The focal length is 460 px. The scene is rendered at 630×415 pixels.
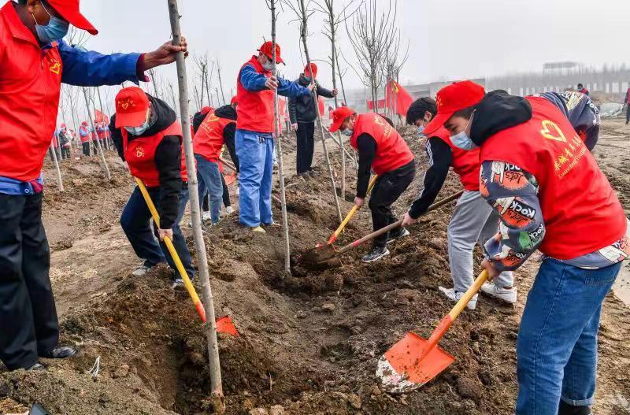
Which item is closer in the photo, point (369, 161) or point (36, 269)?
point (36, 269)

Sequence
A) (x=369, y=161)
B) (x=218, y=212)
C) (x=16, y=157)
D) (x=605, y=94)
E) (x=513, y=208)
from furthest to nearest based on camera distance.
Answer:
1. (x=605, y=94)
2. (x=218, y=212)
3. (x=369, y=161)
4. (x=16, y=157)
5. (x=513, y=208)

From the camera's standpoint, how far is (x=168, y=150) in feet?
10.7

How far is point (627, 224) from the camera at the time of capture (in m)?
1.96

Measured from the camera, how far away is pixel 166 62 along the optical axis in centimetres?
218

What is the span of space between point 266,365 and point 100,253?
367 cm

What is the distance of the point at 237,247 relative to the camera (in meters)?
4.68

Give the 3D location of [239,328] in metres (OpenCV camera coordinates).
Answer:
(-0.51, 0.81, 3.06)

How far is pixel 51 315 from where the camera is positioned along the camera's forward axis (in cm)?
244

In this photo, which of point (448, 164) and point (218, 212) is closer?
point (448, 164)

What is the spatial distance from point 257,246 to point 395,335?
89.2 inches

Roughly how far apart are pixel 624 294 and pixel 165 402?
3731 millimetres

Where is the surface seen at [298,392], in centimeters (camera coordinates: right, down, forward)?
(-9, 108, 267)

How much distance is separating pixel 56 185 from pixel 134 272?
771cm

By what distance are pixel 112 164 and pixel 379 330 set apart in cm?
1227

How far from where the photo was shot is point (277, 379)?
9.01ft

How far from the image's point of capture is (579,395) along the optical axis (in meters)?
2.18

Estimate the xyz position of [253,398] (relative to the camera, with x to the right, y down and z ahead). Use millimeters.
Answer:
(-347, 1074, 2557)

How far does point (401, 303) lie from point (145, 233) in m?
2.20

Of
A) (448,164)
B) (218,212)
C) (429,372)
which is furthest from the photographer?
(218,212)

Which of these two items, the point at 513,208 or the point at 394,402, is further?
the point at 394,402

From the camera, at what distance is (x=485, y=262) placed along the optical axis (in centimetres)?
207

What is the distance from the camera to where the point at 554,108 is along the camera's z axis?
6.82 ft
